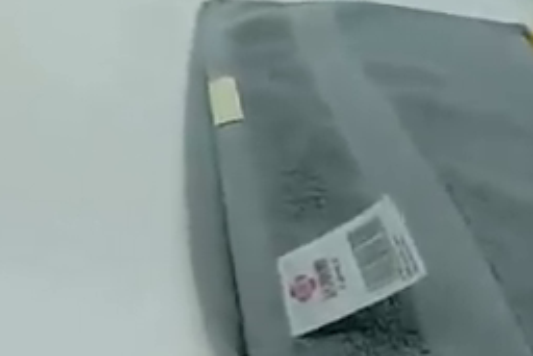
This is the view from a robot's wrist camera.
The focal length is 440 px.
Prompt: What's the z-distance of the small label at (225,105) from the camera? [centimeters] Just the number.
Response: 22.8

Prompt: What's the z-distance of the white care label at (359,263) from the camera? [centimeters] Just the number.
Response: 14.0

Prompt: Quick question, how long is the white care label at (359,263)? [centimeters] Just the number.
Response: 4.5

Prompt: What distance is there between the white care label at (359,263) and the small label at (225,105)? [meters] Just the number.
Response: 0.126

